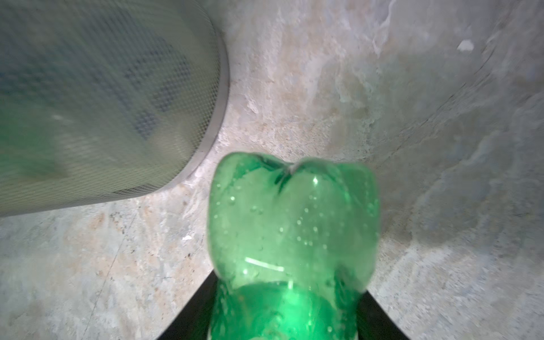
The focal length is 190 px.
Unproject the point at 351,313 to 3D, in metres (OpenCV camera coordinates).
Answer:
(0.026, 0.050, 0.070)

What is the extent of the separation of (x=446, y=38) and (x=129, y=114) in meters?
0.216

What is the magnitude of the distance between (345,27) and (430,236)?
16.1cm

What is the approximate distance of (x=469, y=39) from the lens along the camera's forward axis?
0.130 metres

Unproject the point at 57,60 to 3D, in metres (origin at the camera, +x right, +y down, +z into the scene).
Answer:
(-0.096, -0.043, 0.083)

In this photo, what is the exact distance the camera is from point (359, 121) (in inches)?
5.87

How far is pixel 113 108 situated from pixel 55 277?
31.6 centimetres

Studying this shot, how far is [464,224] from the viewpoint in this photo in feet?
0.410

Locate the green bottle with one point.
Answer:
[294,229]

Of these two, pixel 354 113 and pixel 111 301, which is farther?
pixel 111 301

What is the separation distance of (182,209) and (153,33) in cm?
14.6

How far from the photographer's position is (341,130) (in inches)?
6.02

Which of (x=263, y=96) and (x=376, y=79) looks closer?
(x=376, y=79)

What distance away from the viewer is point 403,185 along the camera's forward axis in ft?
0.451

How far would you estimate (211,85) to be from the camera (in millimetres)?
164

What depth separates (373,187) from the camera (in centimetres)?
14.3

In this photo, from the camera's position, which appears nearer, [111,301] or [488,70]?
[488,70]

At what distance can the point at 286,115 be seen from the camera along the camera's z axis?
0.168 m
